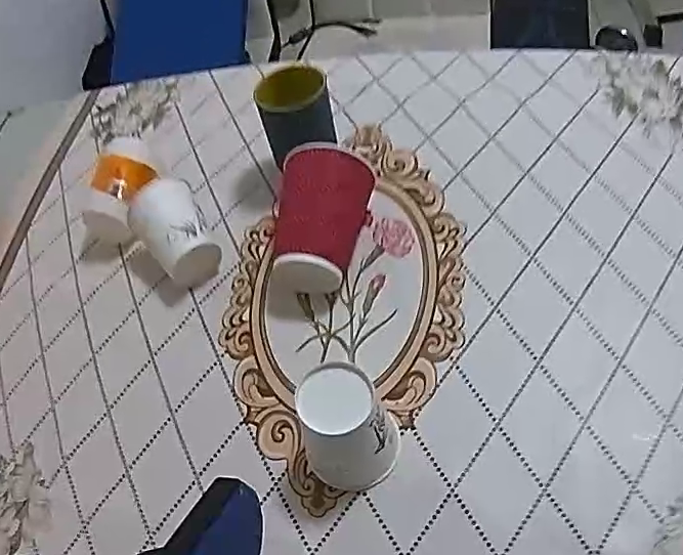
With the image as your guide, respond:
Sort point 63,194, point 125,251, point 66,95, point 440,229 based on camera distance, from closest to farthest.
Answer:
point 440,229 < point 125,251 < point 63,194 < point 66,95

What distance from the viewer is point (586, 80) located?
70.2 cm

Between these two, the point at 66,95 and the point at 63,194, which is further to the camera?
the point at 66,95

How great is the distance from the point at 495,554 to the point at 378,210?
0.348m

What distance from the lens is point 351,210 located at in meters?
0.562

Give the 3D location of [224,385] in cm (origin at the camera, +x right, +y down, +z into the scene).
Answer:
(-10.5, 9.2, 54.4)

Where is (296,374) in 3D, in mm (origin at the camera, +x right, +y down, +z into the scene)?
(-40, 82, 538)

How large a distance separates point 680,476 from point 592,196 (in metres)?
0.297

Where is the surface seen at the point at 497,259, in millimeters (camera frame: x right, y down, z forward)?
(142, -17, 569)

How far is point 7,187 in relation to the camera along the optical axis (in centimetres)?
79.0

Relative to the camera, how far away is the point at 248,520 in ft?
0.397

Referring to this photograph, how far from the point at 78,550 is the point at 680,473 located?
504 millimetres

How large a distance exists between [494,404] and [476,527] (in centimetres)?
10.3

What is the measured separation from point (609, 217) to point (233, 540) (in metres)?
0.550

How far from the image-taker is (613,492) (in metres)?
0.424

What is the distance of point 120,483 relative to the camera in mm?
507

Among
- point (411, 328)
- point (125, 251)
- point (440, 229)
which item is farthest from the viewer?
point (125, 251)

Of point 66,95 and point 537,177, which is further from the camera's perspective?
point 66,95

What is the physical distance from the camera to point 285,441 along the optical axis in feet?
1.651

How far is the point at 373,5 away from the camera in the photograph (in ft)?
4.529

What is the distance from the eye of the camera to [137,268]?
645mm

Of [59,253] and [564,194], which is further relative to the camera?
[59,253]

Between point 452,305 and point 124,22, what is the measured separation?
109.5cm
